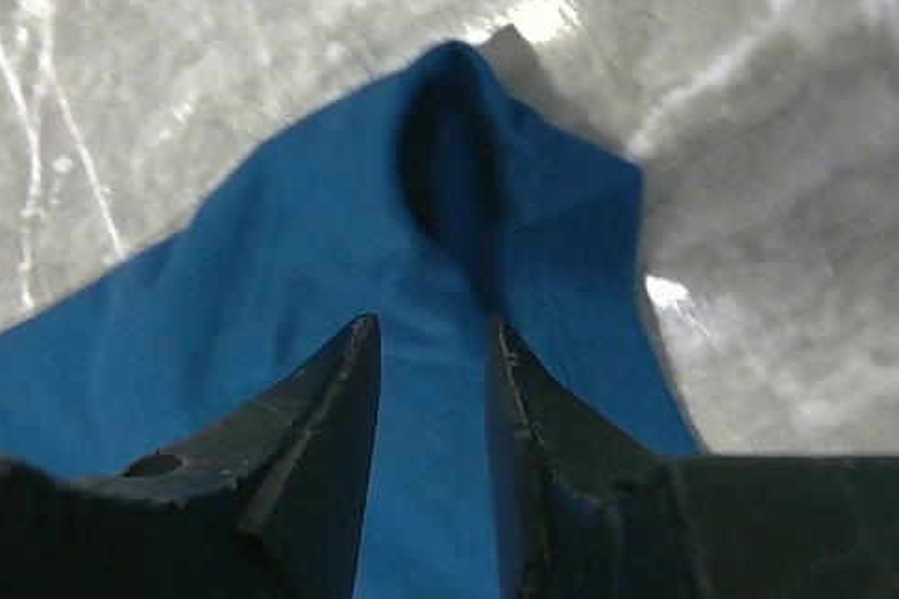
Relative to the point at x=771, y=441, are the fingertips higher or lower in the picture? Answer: higher
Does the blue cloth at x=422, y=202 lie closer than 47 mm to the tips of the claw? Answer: yes
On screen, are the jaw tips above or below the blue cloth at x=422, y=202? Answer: below
